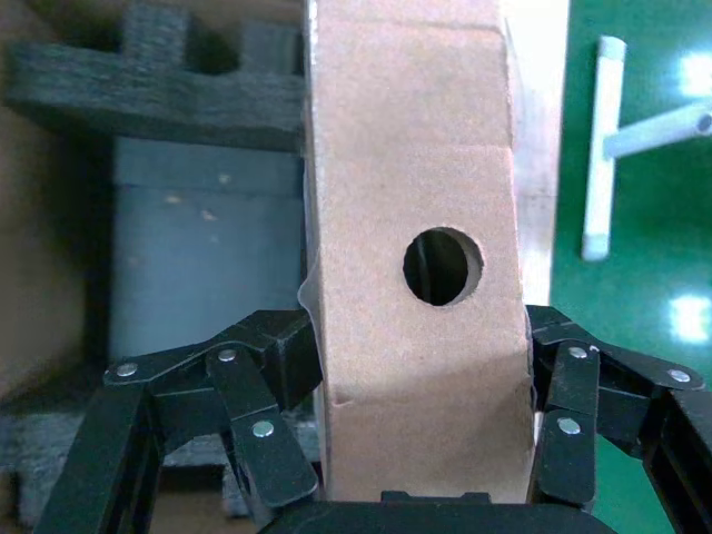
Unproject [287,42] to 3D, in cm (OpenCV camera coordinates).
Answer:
(-5.4, -18.0, 39.3)

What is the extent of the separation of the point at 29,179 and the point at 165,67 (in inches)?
5.51

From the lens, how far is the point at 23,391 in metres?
0.393

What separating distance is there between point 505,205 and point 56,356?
43.5cm

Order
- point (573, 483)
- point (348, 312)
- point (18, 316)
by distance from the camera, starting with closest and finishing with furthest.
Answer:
point (573, 483) < point (348, 312) < point (18, 316)

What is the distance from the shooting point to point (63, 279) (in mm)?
433

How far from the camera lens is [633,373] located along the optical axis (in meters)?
0.105

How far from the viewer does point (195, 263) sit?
1.585 ft

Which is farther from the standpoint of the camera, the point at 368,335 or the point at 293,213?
the point at 293,213

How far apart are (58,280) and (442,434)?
0.417 meters

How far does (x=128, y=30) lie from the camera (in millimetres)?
370

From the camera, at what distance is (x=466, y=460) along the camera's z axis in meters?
0.116

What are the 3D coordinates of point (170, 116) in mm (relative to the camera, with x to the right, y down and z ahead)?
(-141, -115, 380)

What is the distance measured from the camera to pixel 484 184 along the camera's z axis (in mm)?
118

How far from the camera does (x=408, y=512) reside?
0.068 m

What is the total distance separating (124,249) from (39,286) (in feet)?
0.272

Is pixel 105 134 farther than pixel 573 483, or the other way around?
pixel 105 134

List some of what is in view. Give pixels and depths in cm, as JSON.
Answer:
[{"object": "box", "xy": [414, 200], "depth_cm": 11.6}]
